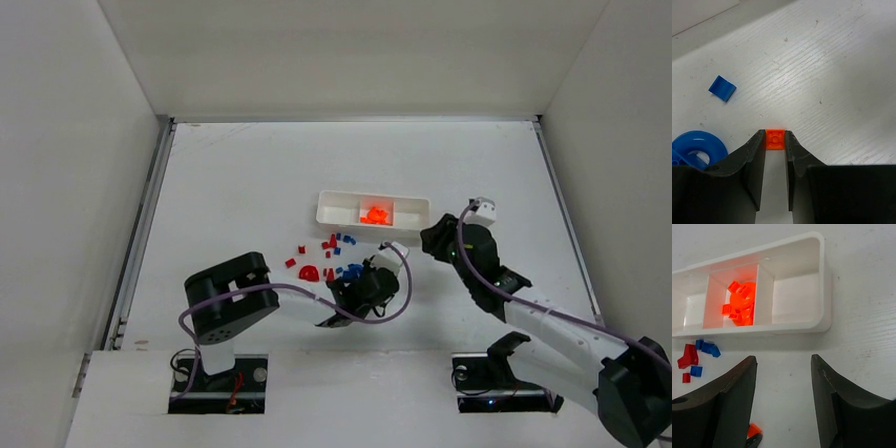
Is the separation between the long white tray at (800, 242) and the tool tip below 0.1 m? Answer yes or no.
No.
